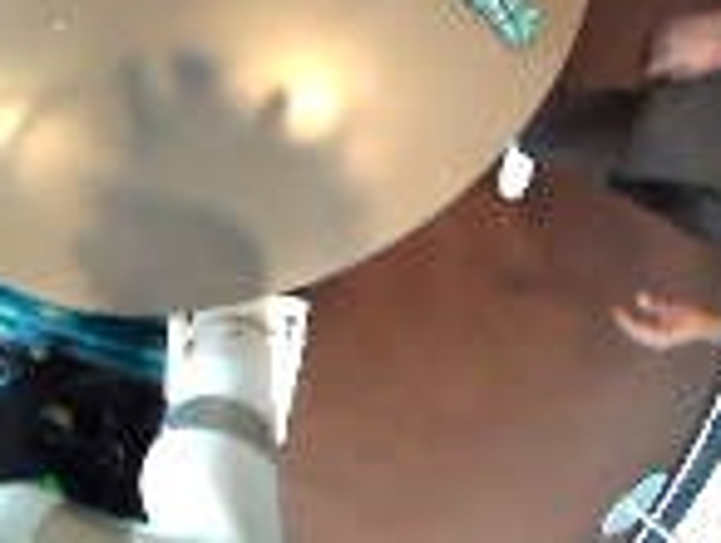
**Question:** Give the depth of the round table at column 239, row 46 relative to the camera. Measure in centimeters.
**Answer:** 24.7

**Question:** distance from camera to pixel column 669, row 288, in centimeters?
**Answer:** 149.1

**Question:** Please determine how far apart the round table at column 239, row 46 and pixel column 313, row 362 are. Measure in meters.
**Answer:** 1.105

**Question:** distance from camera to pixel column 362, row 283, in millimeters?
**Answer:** 1191

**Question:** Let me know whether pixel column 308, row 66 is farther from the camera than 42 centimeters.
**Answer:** no

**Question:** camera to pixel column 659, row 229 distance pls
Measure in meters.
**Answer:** 1.377

